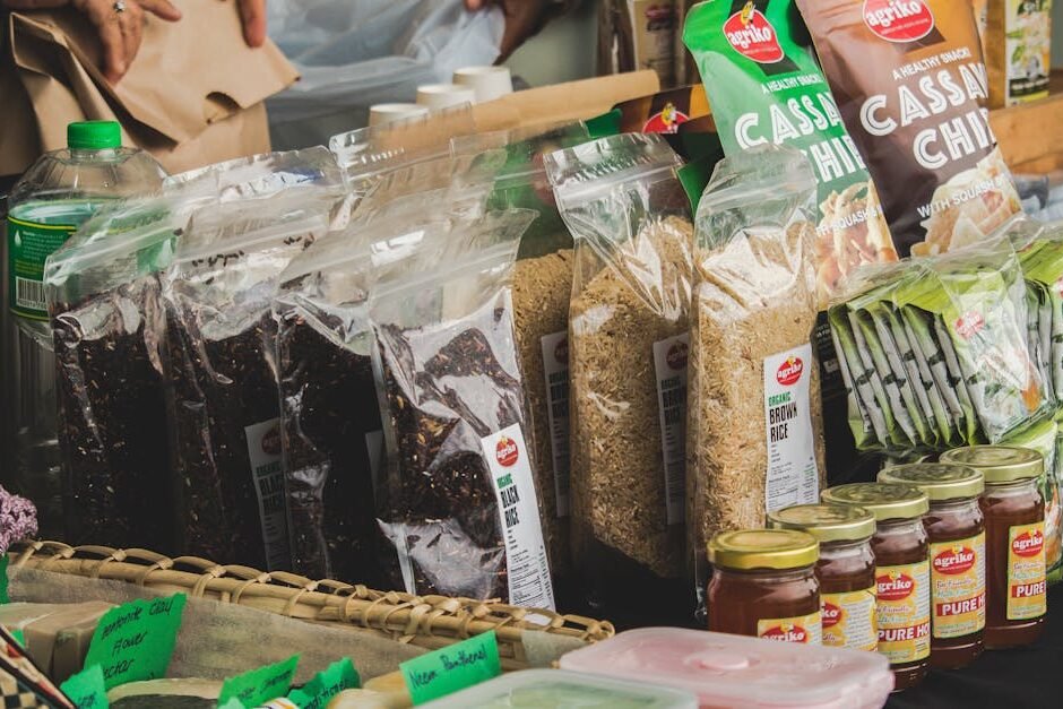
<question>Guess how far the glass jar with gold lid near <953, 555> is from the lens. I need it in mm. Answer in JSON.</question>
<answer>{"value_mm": 1318}</answer>
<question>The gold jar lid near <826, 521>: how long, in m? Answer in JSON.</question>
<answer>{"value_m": 0.059}</answer>
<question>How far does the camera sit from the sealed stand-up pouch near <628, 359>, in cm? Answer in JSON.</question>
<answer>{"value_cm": 143.9}</answer>
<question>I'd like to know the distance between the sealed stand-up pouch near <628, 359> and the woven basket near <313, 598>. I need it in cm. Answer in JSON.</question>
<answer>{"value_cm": 27.1}</answer>
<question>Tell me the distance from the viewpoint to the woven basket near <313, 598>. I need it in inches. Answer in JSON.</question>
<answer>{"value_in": 50.1}</answer>
